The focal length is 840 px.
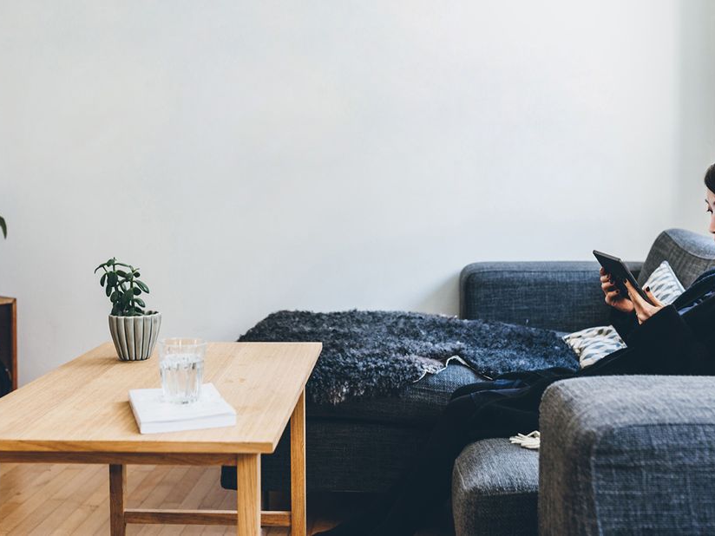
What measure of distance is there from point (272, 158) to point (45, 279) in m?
1.09

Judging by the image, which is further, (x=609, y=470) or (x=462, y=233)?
(x=462, y=233)

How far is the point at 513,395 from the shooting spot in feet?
6.35

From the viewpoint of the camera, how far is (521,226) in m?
3.34

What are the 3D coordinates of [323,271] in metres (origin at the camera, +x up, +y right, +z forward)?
(-0.01, -0.14, 3.40)

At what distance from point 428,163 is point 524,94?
1.53ft

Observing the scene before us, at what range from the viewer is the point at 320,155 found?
3.36m

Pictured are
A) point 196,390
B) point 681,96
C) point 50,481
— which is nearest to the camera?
point 196,390

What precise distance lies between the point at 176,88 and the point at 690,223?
2.13 m

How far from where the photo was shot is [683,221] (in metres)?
3.32

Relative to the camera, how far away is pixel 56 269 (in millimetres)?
3486

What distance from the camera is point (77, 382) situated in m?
1.59

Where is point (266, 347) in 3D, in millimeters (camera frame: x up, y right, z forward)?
(-186, -212, 1954)

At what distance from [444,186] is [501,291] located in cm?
55

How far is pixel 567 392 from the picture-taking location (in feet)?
3.91

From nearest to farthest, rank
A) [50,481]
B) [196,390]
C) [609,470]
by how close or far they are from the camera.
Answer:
[609,470] → [196,390] → [50,481]

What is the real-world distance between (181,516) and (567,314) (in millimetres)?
1608

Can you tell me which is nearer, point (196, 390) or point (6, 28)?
point (196, 390)

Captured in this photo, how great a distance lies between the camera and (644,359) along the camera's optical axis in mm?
1726

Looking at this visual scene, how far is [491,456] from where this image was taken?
168 centimetres

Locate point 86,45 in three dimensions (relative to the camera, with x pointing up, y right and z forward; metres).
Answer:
(0.91, -1.10, 3.39)

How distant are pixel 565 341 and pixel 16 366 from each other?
2.15 metres

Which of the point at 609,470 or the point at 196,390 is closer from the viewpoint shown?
the point at 609,470
